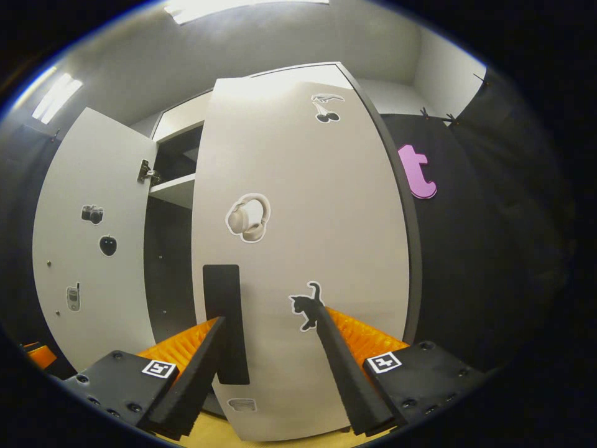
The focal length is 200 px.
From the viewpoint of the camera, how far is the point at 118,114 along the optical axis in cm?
116.4

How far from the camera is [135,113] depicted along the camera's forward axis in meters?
1.288

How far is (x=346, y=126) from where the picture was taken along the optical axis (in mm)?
252

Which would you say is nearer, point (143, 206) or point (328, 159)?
point (328, 159)

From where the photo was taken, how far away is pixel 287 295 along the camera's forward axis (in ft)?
0.686

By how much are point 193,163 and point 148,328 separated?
1.690ft

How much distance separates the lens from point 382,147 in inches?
9.54

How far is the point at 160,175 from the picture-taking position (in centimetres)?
37.5

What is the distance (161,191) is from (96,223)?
0.560 feet

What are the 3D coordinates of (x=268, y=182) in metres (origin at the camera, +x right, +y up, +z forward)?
(-0.035, 0.058, 0.238)

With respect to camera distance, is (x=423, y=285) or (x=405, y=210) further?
(x=423, y=285)

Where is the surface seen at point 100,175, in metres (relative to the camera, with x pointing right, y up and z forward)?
(-0.350, 0.108, 0.213)

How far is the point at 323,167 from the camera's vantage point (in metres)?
0.239

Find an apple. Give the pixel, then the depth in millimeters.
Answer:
[107, 244], 231 millimeters

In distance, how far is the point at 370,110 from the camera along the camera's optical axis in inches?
10.14

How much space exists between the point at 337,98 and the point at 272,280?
331 millimetres

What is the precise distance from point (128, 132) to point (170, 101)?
1884mm

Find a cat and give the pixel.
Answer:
(305,305)

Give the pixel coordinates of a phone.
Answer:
(73,297)

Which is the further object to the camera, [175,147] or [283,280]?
[175,147]
